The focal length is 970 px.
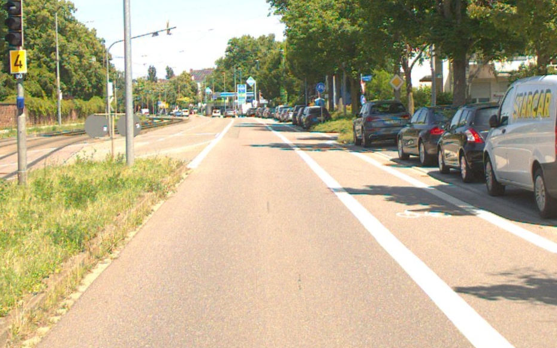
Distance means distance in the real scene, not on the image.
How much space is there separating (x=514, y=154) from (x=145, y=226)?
5.92 meters

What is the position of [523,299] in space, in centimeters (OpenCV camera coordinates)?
(192, 93, 765)

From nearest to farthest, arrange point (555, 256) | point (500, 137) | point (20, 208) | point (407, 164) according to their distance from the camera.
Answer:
1. point (555, 256)
2. point (20, 208)
3. point (500, 137)
4. point (407, 164)

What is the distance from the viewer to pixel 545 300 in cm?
772

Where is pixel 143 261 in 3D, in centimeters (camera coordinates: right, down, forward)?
(-132, 81, 954)

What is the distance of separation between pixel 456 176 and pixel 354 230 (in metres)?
8.81

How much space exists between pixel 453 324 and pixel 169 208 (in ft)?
26.3

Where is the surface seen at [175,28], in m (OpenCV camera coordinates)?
(-5.96, -8.01, 55.46)

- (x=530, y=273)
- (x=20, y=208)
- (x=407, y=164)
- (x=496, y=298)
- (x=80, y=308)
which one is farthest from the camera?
(x=407, y=164)

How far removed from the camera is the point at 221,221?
12769 mm

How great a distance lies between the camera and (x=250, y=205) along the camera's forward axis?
14699 mm

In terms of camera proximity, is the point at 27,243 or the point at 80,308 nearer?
the point at 80,308

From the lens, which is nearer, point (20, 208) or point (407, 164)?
point (20, 208)

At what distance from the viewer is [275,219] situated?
42.6 ft

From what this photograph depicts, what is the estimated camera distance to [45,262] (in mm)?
8190

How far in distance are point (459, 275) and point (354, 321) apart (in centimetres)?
221

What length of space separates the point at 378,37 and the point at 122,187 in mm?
31839

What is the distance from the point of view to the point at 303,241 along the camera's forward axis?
10.9 m

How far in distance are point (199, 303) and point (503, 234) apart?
16.9ft

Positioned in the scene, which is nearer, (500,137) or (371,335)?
(371,335)

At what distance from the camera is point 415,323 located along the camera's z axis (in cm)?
682

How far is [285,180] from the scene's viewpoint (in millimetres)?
19715

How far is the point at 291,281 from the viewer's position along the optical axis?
846cm
